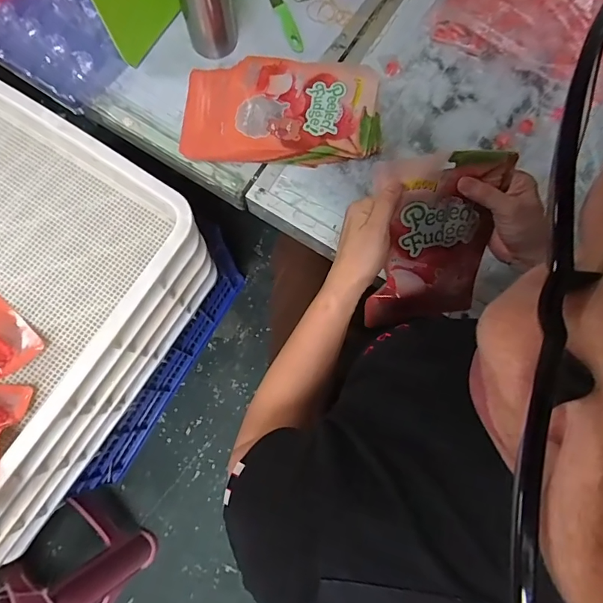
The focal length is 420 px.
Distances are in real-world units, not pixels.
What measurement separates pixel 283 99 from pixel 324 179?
140mm

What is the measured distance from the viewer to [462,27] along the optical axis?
0.703 metres

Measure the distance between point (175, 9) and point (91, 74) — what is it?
171mm

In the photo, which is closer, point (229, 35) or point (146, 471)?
point (229, 35)

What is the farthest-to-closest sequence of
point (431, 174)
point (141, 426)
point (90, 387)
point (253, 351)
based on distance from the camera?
1. point (253, 351)
2. point (141, 426)
3. point (90, 387)
4. point (431, 174)

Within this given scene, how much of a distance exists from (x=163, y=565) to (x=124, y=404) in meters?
0.625

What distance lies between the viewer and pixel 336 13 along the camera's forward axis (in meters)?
0.744

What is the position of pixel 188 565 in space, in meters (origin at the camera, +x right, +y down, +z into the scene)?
(-0.298, 0.700, 1.106)

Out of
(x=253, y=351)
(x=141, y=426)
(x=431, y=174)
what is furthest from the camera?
(x=253, y=351)

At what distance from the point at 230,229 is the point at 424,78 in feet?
2.365

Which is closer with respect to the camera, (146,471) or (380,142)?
(380,142)

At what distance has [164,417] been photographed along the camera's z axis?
120.5 centimetres

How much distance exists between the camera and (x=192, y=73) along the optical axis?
2.268 feet

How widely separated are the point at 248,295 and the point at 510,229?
0.959 m

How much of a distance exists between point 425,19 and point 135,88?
1.667 ft

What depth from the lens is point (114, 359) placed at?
591 millimetres

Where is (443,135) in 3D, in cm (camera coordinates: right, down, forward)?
(23.3, -27.2, 68.7)

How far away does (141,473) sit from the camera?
1150 mm

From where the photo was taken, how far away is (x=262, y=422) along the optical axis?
1.371 ft

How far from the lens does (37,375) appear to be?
1.797 ft

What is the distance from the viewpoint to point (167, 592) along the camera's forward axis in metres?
1.090

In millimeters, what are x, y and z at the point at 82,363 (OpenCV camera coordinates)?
(-290, 82, 555)

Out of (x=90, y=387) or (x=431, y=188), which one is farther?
(x=90, y=387)
